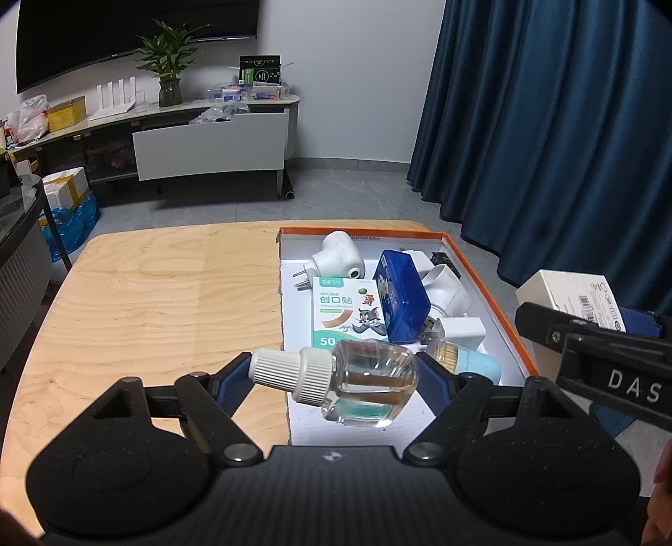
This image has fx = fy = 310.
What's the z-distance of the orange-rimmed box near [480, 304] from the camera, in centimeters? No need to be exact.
34 centimeters

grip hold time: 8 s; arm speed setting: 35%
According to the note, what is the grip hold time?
The grip hold time is 8 s.

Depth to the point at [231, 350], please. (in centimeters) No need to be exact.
29 centimeters

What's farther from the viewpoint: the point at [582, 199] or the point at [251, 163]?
the point at [251, 163]

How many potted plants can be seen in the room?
Just one

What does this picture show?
A black gripper holds a small clear bottle with a white cap above a wooden table, where a shallow orange-rimmed box holds various small items, with a cabinet and blue curtains behind.

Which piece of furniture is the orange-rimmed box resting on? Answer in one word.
Table

